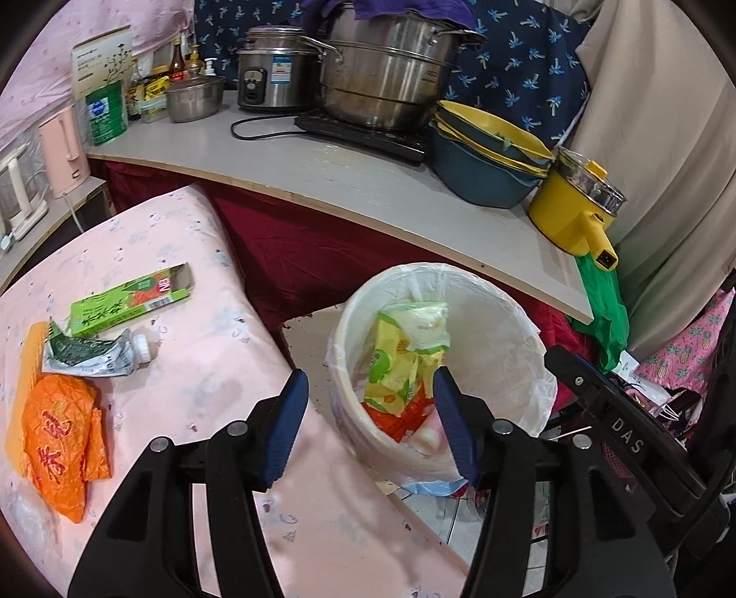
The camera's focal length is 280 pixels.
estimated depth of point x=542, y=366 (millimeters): 275
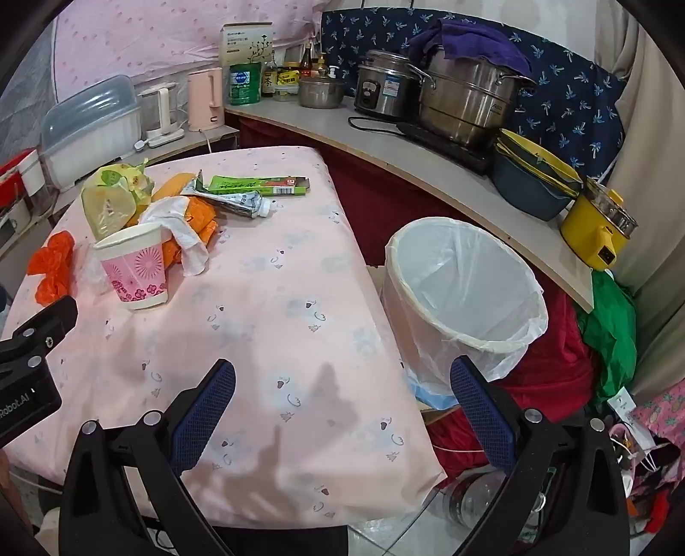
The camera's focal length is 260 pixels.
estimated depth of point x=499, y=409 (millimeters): 70
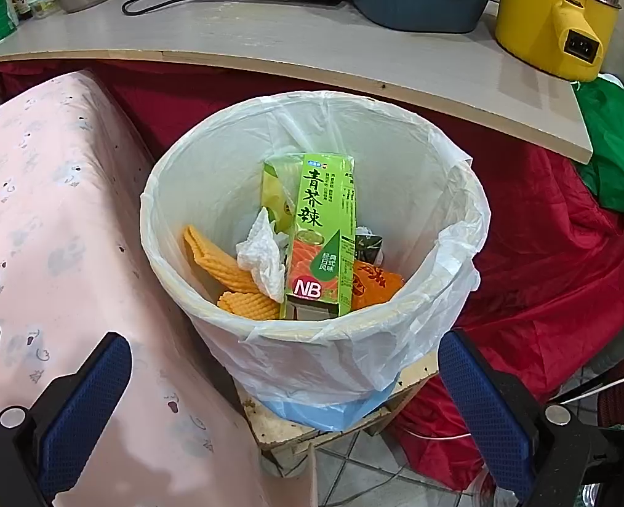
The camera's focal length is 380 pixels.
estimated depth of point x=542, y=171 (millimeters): 411
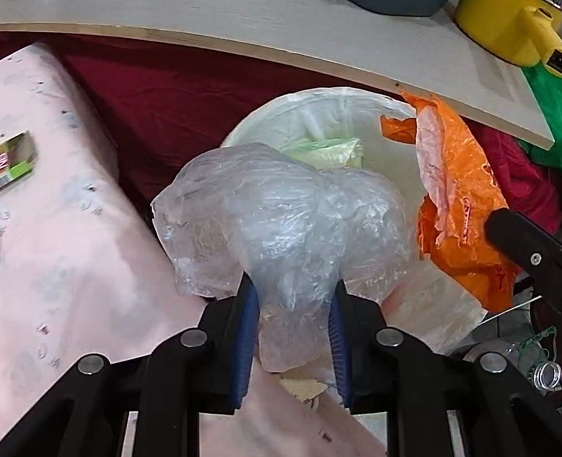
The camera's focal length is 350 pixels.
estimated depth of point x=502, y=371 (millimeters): 61
